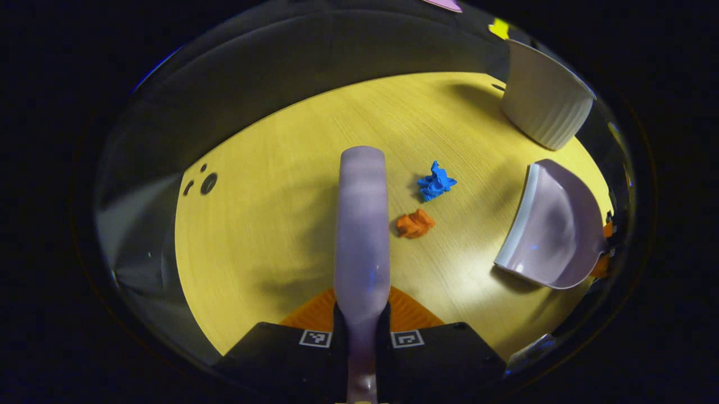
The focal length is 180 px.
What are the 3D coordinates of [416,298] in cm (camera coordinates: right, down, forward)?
(5.5, 10.2, 14.6)

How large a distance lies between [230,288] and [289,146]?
25.6cm

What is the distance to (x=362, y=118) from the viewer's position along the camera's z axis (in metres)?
0.267

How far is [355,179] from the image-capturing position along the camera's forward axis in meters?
0.127

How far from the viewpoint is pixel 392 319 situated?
3.35 inches

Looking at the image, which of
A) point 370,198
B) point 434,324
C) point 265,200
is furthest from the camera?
point 265,200

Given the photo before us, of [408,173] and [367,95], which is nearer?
[408,173]

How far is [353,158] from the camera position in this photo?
0.135 m

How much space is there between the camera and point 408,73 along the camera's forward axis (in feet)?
1.113

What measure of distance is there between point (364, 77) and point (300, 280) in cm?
46.1

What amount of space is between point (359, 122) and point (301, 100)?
18.3 centimetres

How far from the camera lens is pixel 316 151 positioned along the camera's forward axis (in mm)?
244

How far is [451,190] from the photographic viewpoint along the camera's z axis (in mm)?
190

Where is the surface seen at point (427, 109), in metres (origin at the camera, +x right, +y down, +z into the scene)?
(0.122, -0.193, 0.262)

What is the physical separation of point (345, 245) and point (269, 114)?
1.262 ft

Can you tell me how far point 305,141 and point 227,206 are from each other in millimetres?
169

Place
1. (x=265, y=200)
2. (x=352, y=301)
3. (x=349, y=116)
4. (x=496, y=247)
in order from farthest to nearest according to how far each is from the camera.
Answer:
(x=349, y=116) > (x=265, y=200) > (x=496, y=247) > (x=352, y=301)

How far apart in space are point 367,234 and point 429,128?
8.87 inches

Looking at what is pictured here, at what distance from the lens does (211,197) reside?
0.239 m

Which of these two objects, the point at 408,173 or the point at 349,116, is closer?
the point at 408,173

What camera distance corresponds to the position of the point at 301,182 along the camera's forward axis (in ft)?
0.724

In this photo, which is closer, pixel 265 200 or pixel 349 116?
pixel 265 200

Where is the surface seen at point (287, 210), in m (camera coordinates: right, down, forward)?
(-0.087, 0.008, 0.205)
